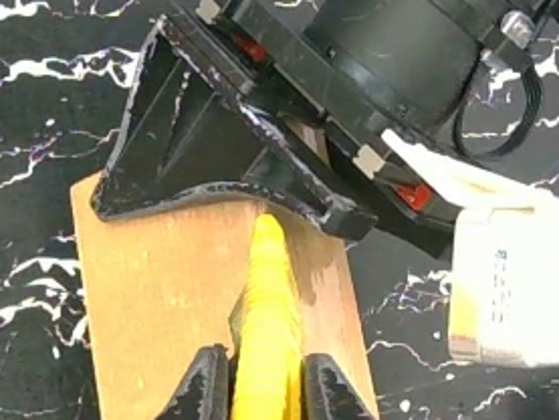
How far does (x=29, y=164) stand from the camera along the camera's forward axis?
0.414 metres

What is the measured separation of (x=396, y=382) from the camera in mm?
467

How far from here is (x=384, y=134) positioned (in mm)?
226

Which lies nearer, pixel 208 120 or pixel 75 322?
pixel 208 120

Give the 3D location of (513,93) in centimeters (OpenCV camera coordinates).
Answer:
(16.0, -7.9, 54.7)

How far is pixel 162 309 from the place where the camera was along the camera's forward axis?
0.286 m

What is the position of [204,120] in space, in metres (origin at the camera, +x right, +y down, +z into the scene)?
(-0.024, -0.029, 0.258)

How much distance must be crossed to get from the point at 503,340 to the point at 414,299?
28.1cm

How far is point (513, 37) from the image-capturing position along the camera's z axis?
0.238 m

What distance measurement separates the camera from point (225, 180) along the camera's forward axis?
9.94 inches

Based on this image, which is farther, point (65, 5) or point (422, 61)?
point (65, 5)

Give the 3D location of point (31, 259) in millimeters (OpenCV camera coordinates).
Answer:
(-127, 26, 404)

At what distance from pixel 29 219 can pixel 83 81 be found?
0.270ft

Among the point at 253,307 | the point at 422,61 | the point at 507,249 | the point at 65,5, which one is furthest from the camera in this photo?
the point at 65,5

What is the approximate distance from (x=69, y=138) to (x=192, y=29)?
19.2 cm

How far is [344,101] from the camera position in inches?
9.22

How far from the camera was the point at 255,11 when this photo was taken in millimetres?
255

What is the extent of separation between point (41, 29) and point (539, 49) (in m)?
0.340

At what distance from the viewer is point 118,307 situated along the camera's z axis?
0.976ft

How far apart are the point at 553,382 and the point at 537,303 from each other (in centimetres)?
33.6

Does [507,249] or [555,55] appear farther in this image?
[555,55]

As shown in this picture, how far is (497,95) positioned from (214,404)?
18.59 inches

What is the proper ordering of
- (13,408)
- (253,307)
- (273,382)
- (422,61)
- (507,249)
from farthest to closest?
(13,408) > (422,61) > (507,249) > (253,307) > (273,382)
